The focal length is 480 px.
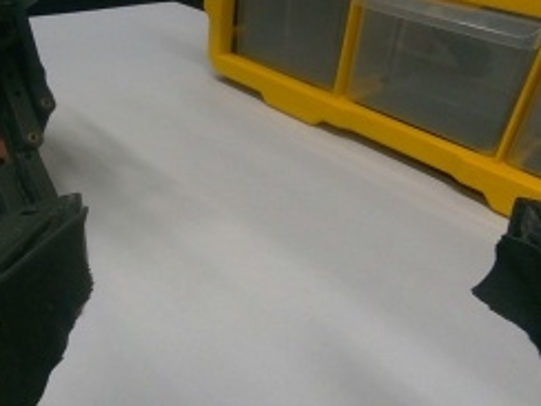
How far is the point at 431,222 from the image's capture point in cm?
27.8

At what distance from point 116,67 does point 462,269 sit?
0.343 m

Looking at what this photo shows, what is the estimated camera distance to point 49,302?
7.4 cm

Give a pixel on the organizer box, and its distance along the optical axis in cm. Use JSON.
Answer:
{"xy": [460, 61], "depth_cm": 29.1}

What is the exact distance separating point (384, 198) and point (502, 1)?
0.123 meters

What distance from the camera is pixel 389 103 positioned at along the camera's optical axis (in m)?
0.336

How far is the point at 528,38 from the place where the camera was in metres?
0.255

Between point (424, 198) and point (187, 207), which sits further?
point (424, 198)

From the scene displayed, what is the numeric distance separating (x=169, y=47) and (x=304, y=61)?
193mm

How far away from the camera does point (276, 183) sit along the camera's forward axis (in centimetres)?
29.7

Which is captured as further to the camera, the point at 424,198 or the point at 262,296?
the point at 424,198

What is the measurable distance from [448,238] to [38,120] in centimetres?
22.3

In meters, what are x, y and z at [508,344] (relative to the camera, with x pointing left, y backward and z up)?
(-0.099, -0.207, -0.059)

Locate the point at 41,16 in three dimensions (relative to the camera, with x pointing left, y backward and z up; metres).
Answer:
(0.279, -0.563, 0.226)

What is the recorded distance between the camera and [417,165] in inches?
13.23

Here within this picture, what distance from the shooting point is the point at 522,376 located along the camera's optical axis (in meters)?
0.195

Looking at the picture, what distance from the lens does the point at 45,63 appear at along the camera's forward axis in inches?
16.94

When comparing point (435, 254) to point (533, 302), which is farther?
point (435, 254)
